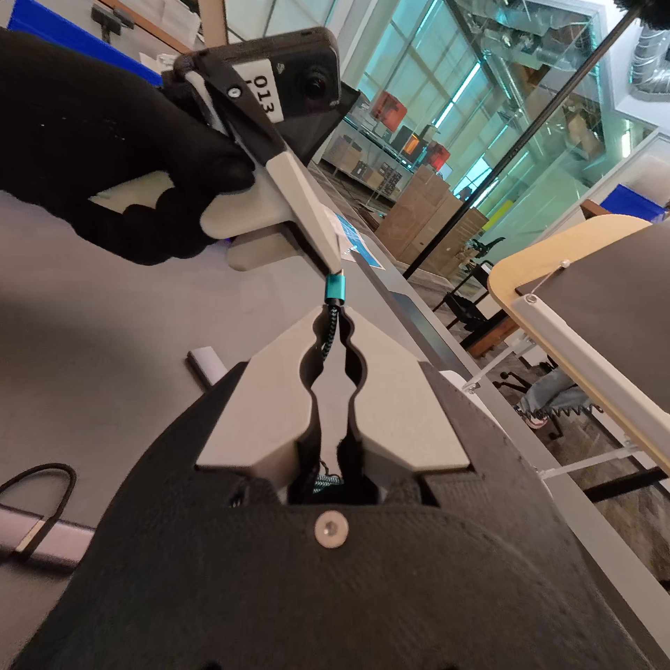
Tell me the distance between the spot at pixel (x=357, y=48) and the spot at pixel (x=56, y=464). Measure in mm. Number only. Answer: 5760
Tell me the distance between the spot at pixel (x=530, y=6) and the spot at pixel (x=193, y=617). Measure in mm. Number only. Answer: 5188
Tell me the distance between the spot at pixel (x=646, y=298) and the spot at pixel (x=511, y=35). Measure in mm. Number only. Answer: 5697
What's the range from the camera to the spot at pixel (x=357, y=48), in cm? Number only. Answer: 405.6
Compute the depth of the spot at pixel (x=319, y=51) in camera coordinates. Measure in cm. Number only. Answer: 18.5
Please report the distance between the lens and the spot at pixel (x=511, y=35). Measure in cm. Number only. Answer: 380.6
